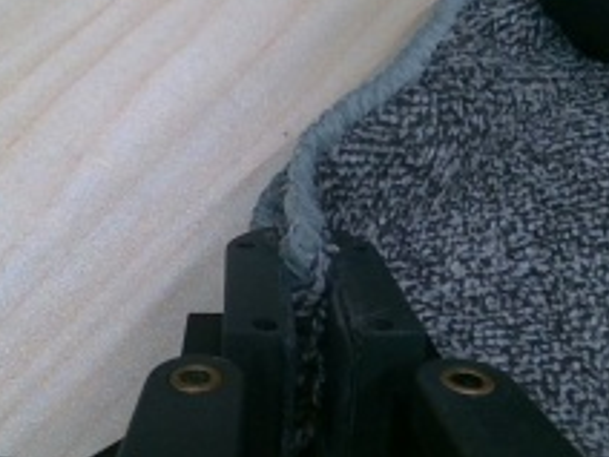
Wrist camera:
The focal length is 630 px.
depth from camera for the surface at column 168, row 444
(in millimetres) No need to be exact. Use a full sentence.
The depth at the surface at column 168, row 444 is 59 millimetres.
nearer the camera? the surface at column 305, row 380 or the surface at column 168, row 245
Use a full sentence.
Of the surface at column 305, row 380 and the surface at column 168, row 245, the lower depth value goes to the surface at column 305, row 380.
How far is the surface at column 96, row 165 from the surface at column 305, row 380, in millimetres? No need to be exact. Reply in plain English.
Straight-line distance, the surface at column 96, row 165 to the surface at column 305, row 380: 64 millimetres.
How far is the surface at column 317, row 214 from me, looking through this camera, in millimetres? No need to be exact. Use a full sentence.
In this image, the depth of the surface at column 317, row 214 is roughly 96 millimetres.
At what distance from the camera does the surface at column 392, row 99 appear, in millimetres? No need to be exact. Use a full sentence.
The distance between the lens and the surface at column 392, row 99 is 106 millimetres.
what depth is the surface at column 96, row 165 at
(in millimetres) No need to be exact. Use a full sentence.
From the viewpoint of this photo, the surface at column 96, row 165 is 123 millimetres away.
I'd like the distance from the camera to the surface at column 340, row 185. (in millimetres) No need to be exact. Use a full sentence.
The z-distance from the camera to the surface at column 340, row 185 is 102 millimetres.
